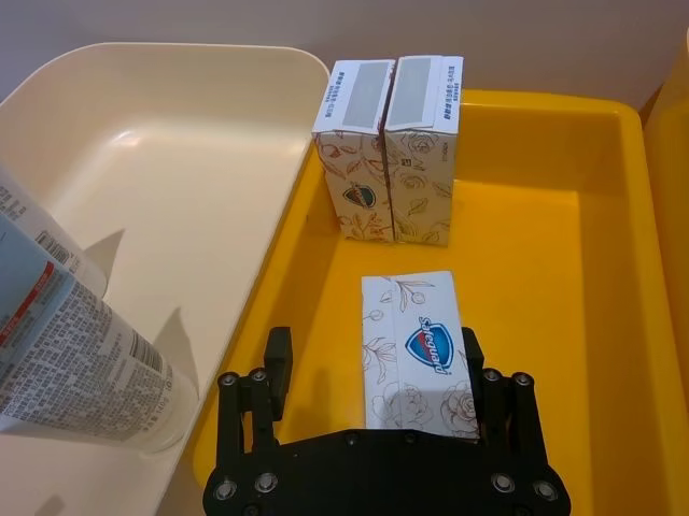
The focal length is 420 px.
- distance from the small yellow tray @ x=560, y=247 to point x=578, y=56? Use centimeters. A rough figure will do.
- About 12 cm apart.
- distance from point x=64, y=425 to point x=425, y=148? Use centimeters. A rough figure will do.
- About 20 cm apart.
- distance from point x=200, y=477 to point x=92, y=464? Use centimeters. A rough figure will do.
- About 13 cm apart.
- distance from point x=538, y=260 to point x=600, y=167? Use centimeters. A rough figure will do.
- About 7 cm apart.
- Give the depth of point x=538, y=260 relative to the camera. Use centimeters. A rough figure will do.
- It's roughly 27 cm from the lens.
- Find the depth of point x=200, y=477. Use centimeters. A rough figure will do.
- It's 16 cm away.
